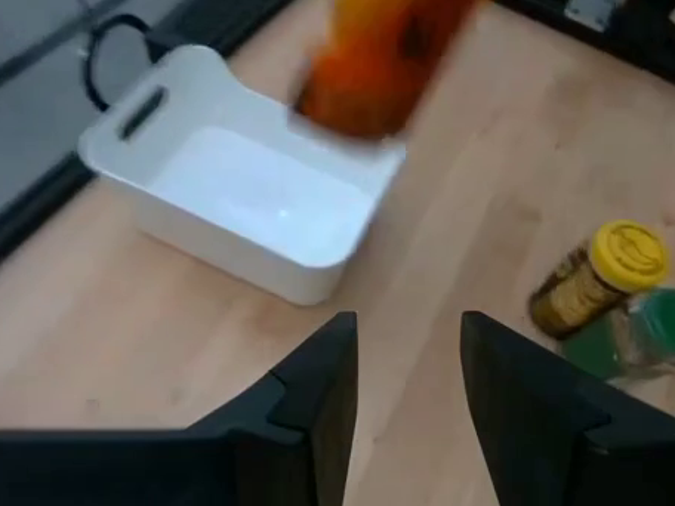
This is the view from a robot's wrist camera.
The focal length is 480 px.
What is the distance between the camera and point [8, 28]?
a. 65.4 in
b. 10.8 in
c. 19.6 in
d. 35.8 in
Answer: a
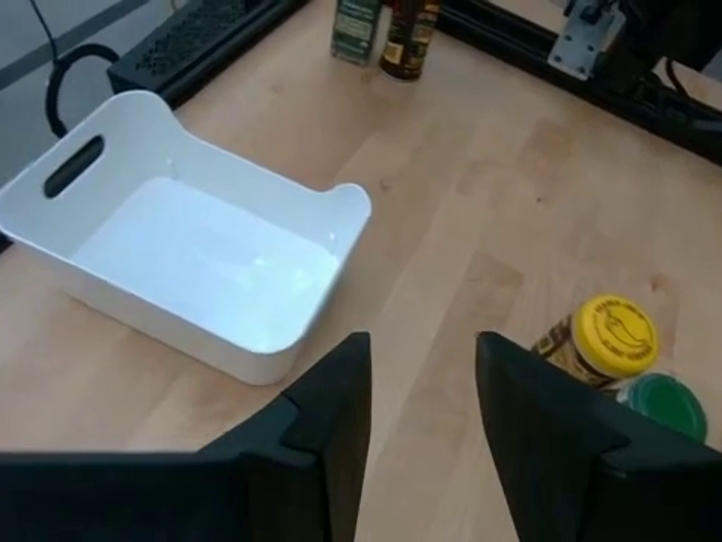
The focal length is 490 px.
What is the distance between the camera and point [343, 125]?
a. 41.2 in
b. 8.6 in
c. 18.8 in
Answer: c
